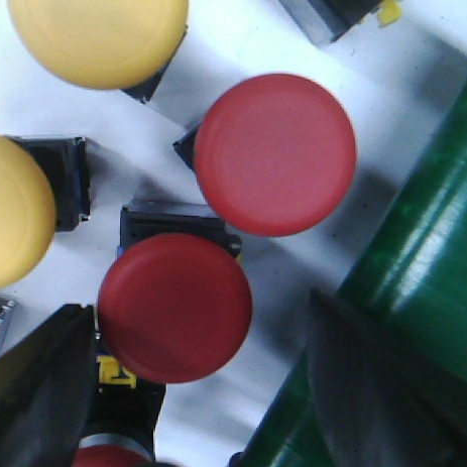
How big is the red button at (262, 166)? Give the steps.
True size ≈ 3.7 cm
Edge pixels: (217, 212), (333, 97)
Size in the image = √((333 - 217)² + (212 - 97)²) = 163 px
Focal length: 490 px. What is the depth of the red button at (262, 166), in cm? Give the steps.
Depth = focal length · true size / size in the image = 490 · 3.7 / 163 = 11.1 cm
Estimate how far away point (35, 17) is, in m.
0.104
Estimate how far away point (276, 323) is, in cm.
20.5
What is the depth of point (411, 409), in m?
0.076
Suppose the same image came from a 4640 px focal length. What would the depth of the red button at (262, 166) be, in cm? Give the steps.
Depth = focal length · true size / size in the image = 4640 · 3.7 / 163 = 105.3 cm
